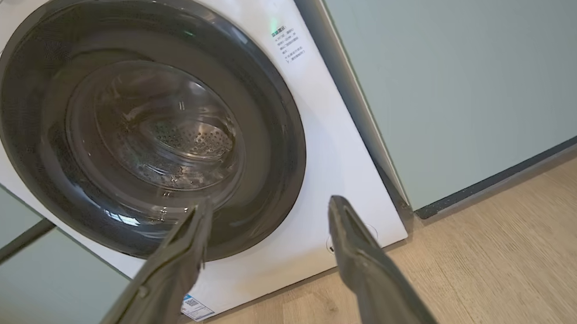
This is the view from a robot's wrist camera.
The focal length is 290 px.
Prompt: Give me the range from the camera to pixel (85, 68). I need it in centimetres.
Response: 39.9 centimetres

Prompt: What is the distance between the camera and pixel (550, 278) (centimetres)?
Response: 50.0 centimetres

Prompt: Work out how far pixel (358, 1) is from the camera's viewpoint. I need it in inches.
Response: 16.2 inches

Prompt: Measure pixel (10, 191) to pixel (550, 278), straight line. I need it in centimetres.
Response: 99.1 centimetres

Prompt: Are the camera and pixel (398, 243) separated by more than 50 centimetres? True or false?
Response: true

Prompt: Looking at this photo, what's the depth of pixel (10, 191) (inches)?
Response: 19.9 inches

